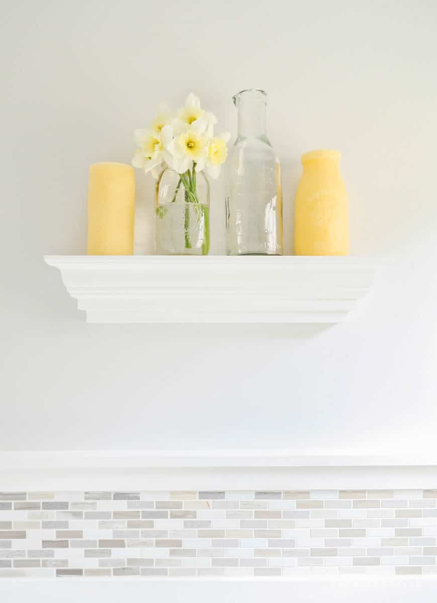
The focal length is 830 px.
Find the depth of the glass jar vase located at <253, 183>. Answer in a sentence.
I'd say 1.40 m.
If I'm looking through this camera, how far away is the surface at <346, 389>? Answer in a sentence.
That's 1.48 m.
Compute the norm of the vector from the glass jar vase located at <253, 183> to the yellow jar candle located at <322, 207>. Tell me briefly.
About 0.12 m, straight-line.
I'd like the distance from the camera to the yellow jar candle located at <322, 207>. Tell me briefly.
Maybe 1.40 m.
the daffodil bouquet further than 0.6 m from cam
Yes or no?
Yes
please estimate depth for the white floating shelf
Tell me briefly.
1.39 m or so.
